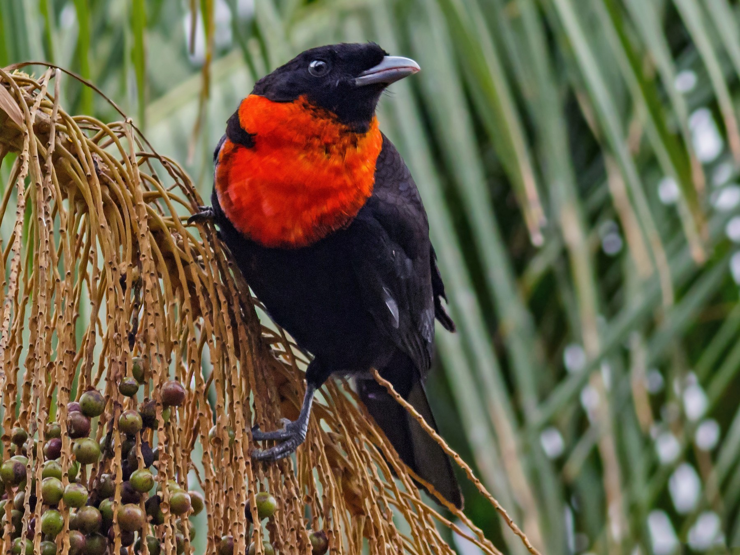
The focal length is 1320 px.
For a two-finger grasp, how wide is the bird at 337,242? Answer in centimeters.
14.7

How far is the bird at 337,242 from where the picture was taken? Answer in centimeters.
97.3

